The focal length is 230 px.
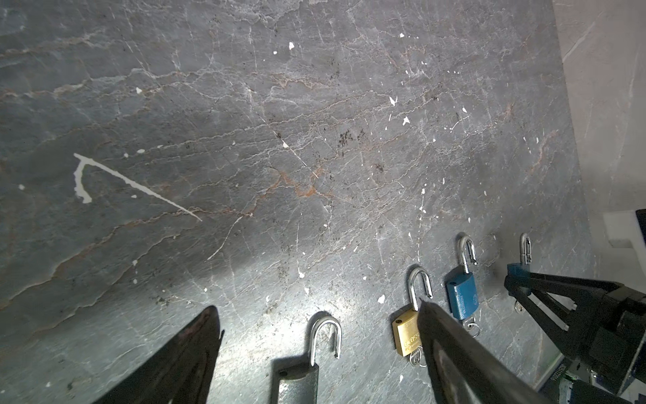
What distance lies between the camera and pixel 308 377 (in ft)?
0.511

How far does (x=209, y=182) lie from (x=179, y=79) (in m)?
0.065

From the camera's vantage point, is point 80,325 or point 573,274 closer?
point 80,325

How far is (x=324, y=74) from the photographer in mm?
197

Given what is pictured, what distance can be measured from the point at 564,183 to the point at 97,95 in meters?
0.656

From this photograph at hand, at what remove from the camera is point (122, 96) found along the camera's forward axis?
0.132m

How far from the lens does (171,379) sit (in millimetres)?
63

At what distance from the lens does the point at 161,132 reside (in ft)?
0.457

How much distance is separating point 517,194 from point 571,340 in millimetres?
186

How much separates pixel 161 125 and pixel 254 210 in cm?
7.5

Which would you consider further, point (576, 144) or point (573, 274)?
point (576, 144)

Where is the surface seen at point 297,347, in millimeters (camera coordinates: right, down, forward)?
(-18, 108, 166)

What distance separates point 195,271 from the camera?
0.141 m

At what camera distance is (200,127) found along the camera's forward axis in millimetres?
149

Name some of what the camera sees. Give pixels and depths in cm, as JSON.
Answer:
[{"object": "brass padlock", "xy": [405, 333], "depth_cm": 20.3}, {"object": "grey stone-look tabletop", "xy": [244, 139], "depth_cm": 16.1}, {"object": "lighter blue padlock", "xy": [463, 295], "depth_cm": 23.9}]

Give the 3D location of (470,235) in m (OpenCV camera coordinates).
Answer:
(0.181, 0.051, 0.276)

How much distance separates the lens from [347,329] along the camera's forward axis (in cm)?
18.7

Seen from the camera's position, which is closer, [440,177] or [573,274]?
[440,177]
